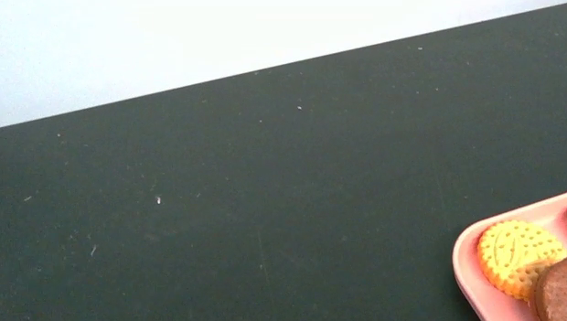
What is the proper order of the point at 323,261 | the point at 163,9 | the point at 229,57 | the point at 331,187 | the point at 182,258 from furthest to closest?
the point at 229,57 → the point at 163,9 → the point at 331,187 → the point at 182,258 → the point at 323,261

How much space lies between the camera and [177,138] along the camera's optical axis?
0.381m

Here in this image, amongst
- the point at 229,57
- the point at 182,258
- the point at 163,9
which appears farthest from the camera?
the point at 229,57

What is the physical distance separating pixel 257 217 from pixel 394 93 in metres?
0.190

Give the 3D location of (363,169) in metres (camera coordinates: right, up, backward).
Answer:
(0.062, -0.007, -0.302)

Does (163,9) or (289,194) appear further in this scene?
(163,9)

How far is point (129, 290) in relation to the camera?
0.254m

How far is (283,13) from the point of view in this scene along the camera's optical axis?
466mm

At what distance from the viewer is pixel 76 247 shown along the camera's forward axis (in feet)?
0.959

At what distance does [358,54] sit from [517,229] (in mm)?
296

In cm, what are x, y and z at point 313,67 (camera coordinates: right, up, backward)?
(3.5, 10.7, -45.2)

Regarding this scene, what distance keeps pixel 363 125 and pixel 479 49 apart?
0.193 m

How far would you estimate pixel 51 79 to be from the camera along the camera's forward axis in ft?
1.518

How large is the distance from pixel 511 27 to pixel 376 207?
0.346 meters

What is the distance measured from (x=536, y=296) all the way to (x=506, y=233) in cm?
4.6

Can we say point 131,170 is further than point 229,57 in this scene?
No

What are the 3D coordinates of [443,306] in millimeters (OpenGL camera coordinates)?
(86, -78, -206)

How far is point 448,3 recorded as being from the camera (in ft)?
1.637

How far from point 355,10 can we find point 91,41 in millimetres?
302

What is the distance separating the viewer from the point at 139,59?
46.8 cm

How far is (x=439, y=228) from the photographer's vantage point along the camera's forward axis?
24.6 cm

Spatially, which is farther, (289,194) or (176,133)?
(176,133)

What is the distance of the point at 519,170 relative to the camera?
0.271 m
